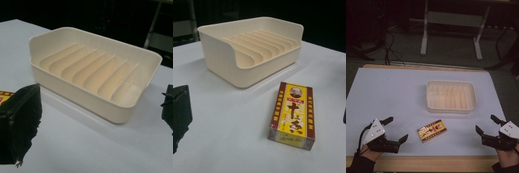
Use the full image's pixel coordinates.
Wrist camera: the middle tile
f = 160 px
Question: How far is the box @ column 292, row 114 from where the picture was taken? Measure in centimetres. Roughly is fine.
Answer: 22 centimetres

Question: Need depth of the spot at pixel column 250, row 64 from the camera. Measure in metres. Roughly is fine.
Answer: 0.29 metres

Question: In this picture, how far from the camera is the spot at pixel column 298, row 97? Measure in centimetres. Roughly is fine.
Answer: 26 centimetres

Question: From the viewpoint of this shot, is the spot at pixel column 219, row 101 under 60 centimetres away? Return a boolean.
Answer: true

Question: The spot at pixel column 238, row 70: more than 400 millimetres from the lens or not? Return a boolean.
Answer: false

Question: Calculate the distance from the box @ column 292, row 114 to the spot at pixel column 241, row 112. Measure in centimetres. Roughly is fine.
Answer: 8 centimetres

